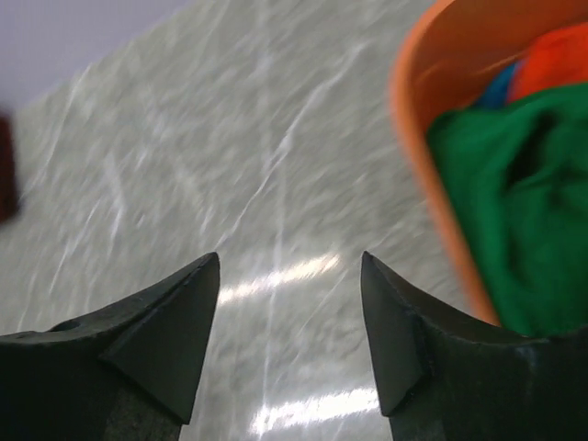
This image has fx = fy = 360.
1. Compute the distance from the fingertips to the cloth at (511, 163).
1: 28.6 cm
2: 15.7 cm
2
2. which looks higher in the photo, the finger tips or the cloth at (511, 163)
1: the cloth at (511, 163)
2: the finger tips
1
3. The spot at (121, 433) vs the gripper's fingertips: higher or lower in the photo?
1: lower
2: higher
1
